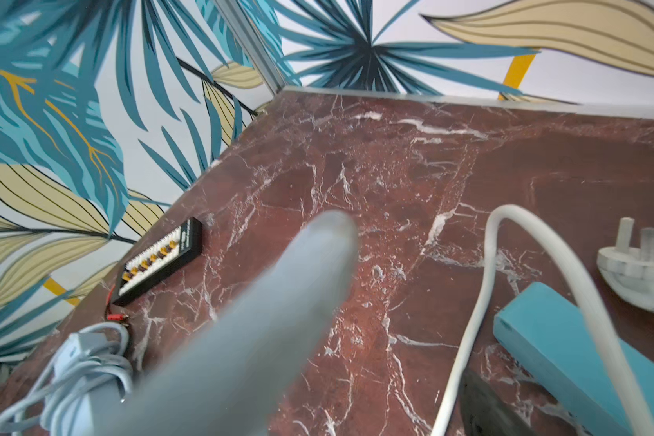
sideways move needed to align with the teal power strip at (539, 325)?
Right: 10.0 cm.
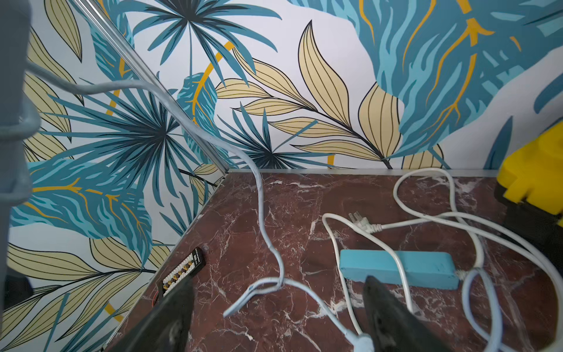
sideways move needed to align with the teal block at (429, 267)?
Right: 21.9 cm.
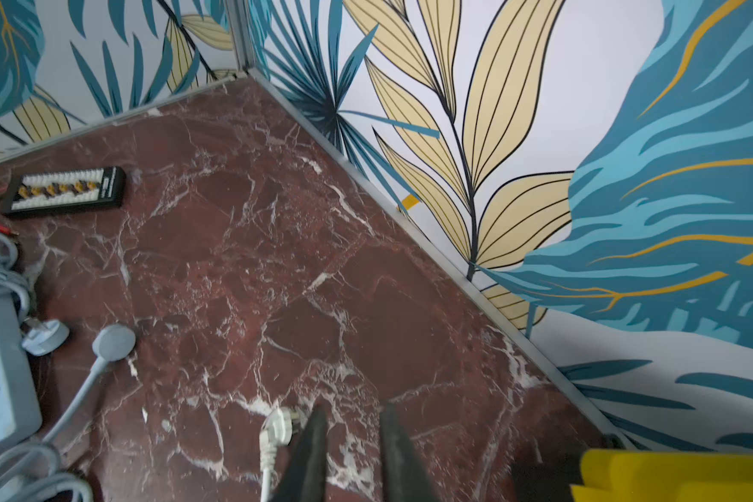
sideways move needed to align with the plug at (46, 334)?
Left: 35.0 cm.
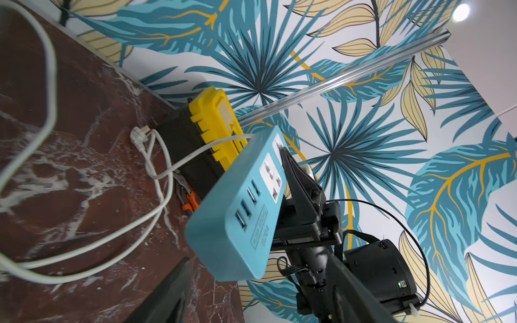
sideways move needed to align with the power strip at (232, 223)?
Left: 1.5 cm.
